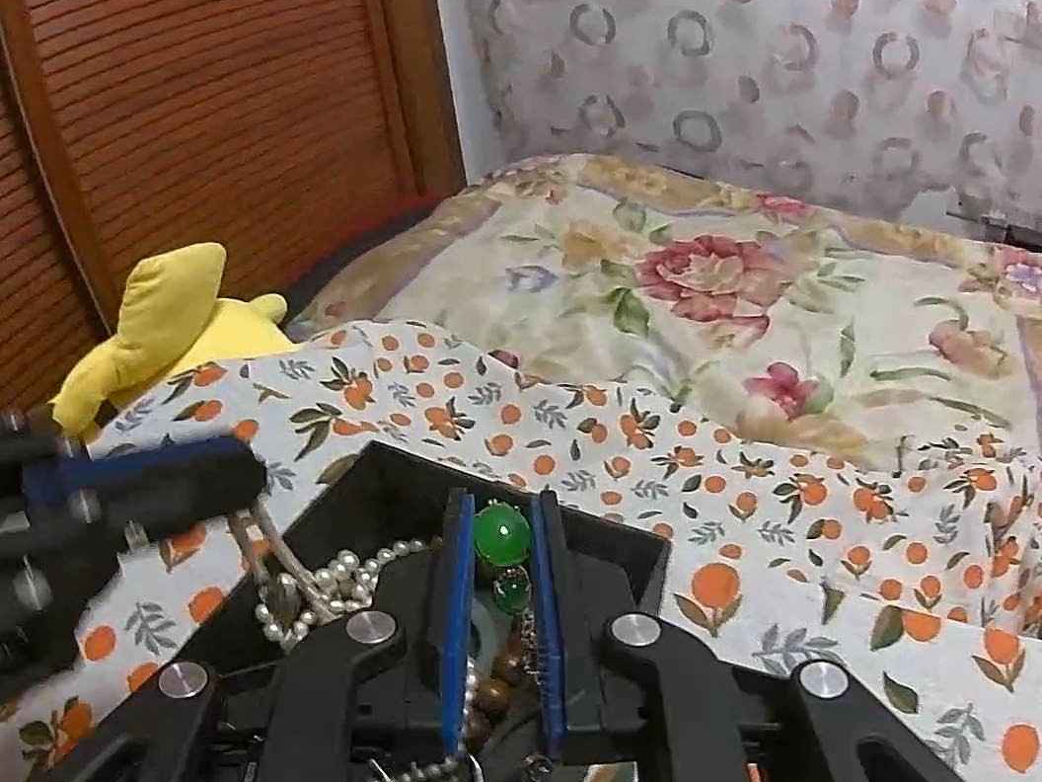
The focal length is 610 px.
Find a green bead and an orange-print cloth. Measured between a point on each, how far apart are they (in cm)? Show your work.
Green bead: pixel (502, 534), depth ≈ 11.4 cm
Orange-print cloth: pixel (935, 580), depth ≈ 39.3 cm
Difference across the image ≈ 39.7 cm
Depth difference = 39.3 − 11.4 = 27.9 cm
Straight-line distance = √(difference across the image² + depth difference²) = √(39.7² + 27.9²) = 48.5 cm
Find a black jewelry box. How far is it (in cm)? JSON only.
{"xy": [393, 495], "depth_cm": 25.1}
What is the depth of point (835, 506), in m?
0.531
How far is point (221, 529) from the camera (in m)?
0.289
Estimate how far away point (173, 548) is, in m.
0.281
